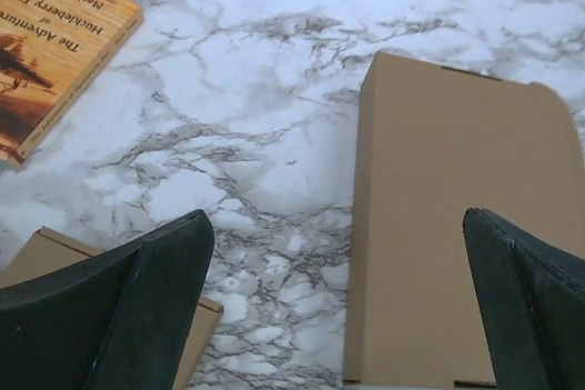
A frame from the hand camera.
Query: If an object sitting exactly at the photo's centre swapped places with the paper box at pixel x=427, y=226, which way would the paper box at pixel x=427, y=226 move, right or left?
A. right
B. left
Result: B
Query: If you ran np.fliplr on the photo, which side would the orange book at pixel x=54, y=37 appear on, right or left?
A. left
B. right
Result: B
